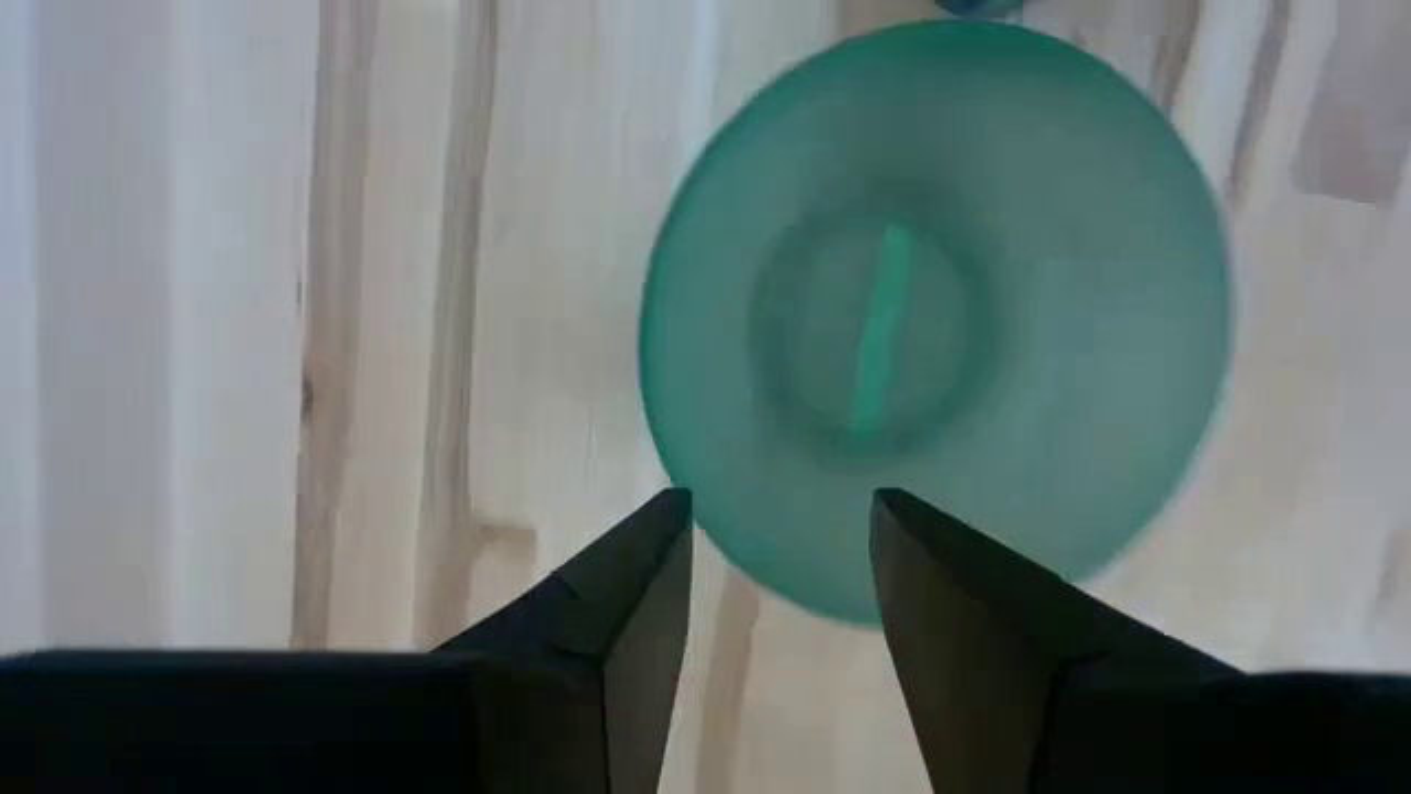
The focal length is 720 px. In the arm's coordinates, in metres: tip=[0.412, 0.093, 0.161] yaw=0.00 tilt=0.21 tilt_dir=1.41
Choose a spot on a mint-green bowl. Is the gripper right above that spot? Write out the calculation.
Mint-green bowl: pixel (938, 296)
Going straight down, the gripper lands at: (726, 395)
Error right in the image: about 0.080 m
Error up in the image: about 0.036 m
Image right, in the arm's axes = (cos(yaw), sin(yaw)) = (cos(0.00), sin(0.00)) = (1.000, 0.000)
Image up, in the arm's axes = (-sin(yaw), cos(yaw)) = (0.000, 1.000)
Move = error right * image right + error up * image up = 0.080 * (1.000, 0.000) + 0.036 * (0.000, 1.000) = (0.080, 0.036) m
Goal = tip + move = (0.412, 0.093) + (0.080, 0.036) = (0.492, 0.129) m
Length of the move = sqrt(0.080^2 + 0.036^2) = 0.088 m
Lined up (within 0.02 m)? 0.088 >= 0.02, so no
